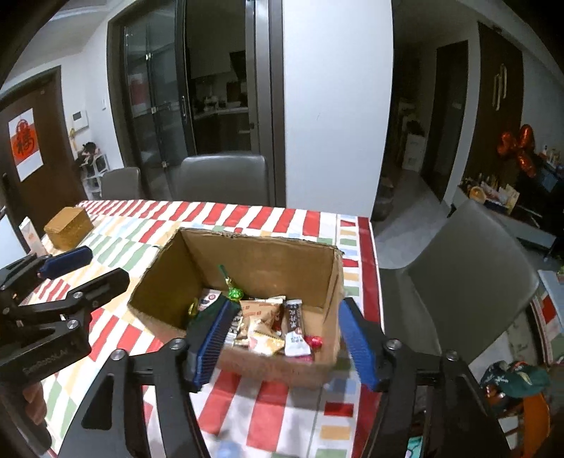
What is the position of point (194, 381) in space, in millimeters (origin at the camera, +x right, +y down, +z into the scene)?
(-33, 51, 63)

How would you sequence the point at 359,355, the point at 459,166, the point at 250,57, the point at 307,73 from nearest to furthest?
1. the point at 359,355
2. the point at 307,73
3. the point at 250,57
4. the point at 459,166

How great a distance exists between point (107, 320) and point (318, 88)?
129.9cm

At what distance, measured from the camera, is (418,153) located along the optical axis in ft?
8.631

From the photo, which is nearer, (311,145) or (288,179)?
(311,145)

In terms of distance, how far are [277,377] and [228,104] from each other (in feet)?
12.878

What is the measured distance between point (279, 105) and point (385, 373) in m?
1.296

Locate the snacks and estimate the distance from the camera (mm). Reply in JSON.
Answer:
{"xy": [268, 320], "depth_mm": 294}

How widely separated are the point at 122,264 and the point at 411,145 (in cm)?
347.8

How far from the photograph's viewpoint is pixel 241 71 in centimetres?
265.3

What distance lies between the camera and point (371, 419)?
20.9 centimetres

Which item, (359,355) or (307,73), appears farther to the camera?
(307,73)

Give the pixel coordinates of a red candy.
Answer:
[314, 341]

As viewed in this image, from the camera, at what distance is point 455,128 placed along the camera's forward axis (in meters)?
1.720

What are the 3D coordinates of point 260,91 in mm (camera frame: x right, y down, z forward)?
(-165, -1000, 1177)

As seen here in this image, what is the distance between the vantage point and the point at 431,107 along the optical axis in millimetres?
2135

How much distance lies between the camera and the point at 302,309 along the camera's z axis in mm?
352

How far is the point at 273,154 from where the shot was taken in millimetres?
1387

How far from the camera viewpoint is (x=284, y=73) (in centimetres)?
92.3
